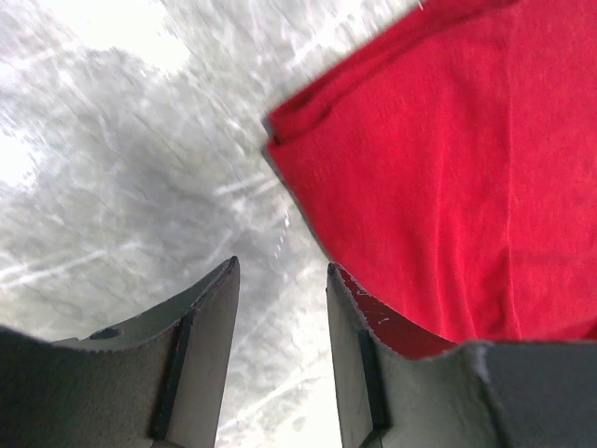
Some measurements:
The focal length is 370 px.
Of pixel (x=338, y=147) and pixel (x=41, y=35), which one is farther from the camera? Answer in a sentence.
Pixel (x=338, y=147) is more distant.
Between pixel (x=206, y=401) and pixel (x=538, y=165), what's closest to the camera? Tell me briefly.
pixel (x=206, y=401)
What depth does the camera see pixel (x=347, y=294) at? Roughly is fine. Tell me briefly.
Roughly 4 in.
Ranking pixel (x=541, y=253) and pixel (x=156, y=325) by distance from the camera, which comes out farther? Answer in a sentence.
Pixel (x=541, y=253) sits farther back.
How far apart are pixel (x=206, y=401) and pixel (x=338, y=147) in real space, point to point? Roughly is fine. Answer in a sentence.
The distance is about 5 in.
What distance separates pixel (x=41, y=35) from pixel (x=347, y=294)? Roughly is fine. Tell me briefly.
About 5 in apart.
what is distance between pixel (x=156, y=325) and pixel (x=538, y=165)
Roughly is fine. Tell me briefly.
11 in
